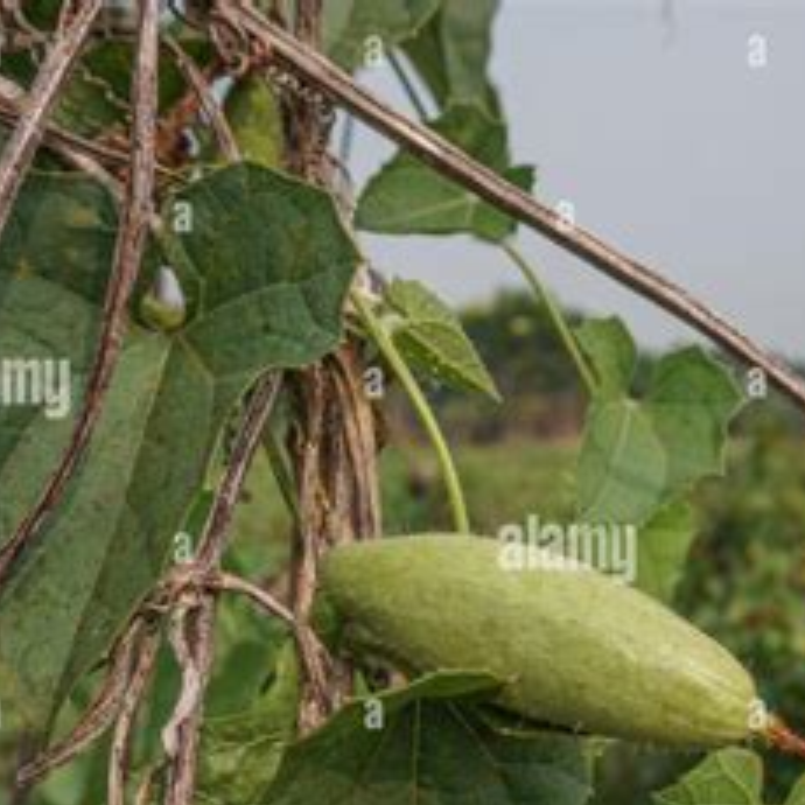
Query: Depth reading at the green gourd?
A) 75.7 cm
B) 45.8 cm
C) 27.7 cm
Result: B
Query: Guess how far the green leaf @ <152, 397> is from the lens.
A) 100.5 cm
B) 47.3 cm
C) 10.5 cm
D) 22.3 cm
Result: B
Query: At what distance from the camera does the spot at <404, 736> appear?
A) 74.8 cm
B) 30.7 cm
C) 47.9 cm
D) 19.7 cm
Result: C
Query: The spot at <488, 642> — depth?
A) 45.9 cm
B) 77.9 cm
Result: A
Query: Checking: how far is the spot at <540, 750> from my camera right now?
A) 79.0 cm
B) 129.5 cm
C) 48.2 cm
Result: C
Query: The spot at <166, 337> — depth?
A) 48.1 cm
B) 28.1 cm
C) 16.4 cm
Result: A
